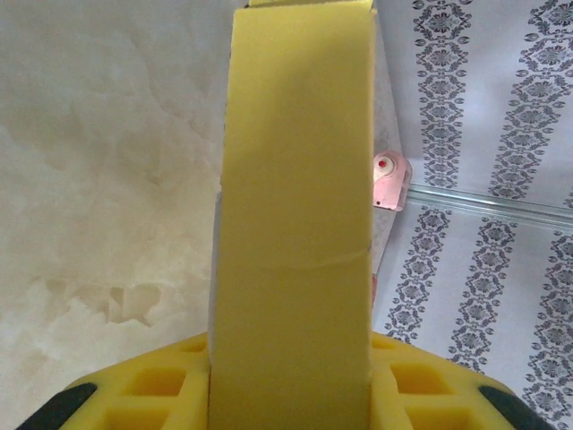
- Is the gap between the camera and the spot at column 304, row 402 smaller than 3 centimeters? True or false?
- false
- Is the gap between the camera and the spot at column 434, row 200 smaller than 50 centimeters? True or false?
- false
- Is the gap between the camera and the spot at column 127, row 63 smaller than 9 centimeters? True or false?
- false
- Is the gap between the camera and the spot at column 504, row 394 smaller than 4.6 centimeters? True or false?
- false
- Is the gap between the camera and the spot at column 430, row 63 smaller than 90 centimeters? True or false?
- true
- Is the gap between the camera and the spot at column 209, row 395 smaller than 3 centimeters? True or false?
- false
